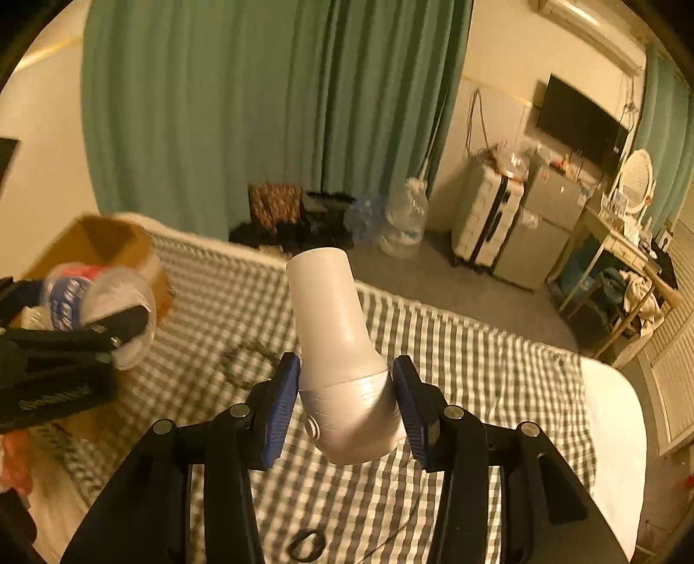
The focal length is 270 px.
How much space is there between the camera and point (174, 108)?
1.987ft

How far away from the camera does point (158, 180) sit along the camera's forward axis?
2.293 feet

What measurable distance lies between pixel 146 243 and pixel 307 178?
1.818m

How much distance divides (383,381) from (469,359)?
30.4 centimetres

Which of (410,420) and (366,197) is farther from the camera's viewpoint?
(366,197)

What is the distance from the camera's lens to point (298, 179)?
181.3 centimetres

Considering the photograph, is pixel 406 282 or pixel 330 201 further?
pixel 330 201

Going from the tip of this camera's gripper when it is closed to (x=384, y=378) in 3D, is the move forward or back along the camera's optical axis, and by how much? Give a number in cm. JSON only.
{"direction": "back", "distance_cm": 2.5}

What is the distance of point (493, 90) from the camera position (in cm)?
113.8

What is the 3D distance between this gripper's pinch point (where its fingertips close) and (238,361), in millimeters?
238

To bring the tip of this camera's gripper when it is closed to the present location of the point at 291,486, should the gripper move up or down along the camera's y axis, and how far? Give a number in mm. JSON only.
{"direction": "down", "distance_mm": 170}

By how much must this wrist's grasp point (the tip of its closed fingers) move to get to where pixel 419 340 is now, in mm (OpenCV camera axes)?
(101, 37, 237)

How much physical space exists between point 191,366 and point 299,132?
1.709 metres

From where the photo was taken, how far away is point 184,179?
81.0 centimetres

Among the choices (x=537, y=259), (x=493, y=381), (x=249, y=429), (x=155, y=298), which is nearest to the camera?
(x=249, y=429)

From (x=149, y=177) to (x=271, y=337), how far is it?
2.563 ft

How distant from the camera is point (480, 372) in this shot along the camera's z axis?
0.337 m

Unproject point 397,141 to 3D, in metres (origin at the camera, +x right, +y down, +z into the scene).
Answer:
(0.341, -1.011, 1.616)

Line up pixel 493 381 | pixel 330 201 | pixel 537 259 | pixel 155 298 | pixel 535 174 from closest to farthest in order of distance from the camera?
pixel 155 298, pixel 493 381, pixel 535 174, pixel 537 259, pixel 330 201

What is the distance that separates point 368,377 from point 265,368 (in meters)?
0.248

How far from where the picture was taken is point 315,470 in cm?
23.4

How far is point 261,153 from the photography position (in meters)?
1.310

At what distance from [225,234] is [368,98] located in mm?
1296

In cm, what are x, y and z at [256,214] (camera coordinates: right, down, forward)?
(-54.0, -44.0, 147.9)

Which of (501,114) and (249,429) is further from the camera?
(501,114)

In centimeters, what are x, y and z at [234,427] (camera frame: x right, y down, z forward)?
(-3.3, 4.0, 6.5)

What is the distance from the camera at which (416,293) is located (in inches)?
53.42
